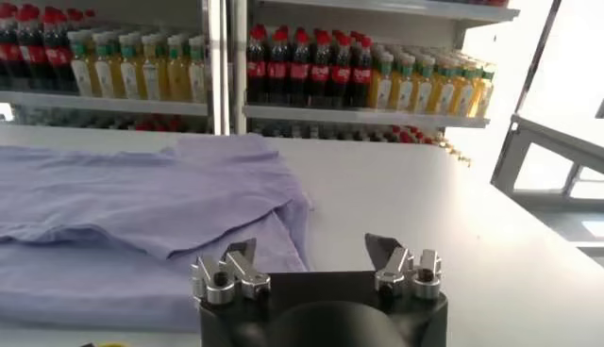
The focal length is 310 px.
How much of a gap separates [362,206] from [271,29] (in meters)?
1.08

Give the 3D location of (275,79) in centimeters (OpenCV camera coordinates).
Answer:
(-10.0, -32.4, 103.4)

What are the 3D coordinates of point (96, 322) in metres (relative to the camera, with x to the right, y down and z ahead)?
(-0.149, 0.103, 0.221)

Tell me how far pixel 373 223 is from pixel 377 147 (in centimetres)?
24.3

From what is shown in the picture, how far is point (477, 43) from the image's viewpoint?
1249mm

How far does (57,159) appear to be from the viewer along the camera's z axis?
433mm

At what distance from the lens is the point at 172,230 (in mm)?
311

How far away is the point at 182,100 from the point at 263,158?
688 millimetres

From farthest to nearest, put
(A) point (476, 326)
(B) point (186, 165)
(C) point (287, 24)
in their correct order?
(C) point (287, 24)
(B) point (186, 165)
(A) point (476, 326)

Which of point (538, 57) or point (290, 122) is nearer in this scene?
point (538, 57)

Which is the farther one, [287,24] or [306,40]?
[287,24]

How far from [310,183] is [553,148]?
30.41 inches

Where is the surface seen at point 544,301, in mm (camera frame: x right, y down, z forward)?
(211, 109, 274)

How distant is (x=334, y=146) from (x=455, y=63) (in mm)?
739

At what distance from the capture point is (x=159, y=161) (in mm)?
444

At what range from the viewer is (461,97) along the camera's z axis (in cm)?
107.8

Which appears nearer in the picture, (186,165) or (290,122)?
(186,165)

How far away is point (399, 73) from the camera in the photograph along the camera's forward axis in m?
1.05

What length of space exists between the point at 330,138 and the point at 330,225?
93.5 centimetres

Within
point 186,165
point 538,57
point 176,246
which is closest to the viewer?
point 176,246

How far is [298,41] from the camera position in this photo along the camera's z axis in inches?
39.80

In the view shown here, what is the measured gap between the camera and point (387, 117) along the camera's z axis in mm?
1072

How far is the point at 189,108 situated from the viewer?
1032 millimetres
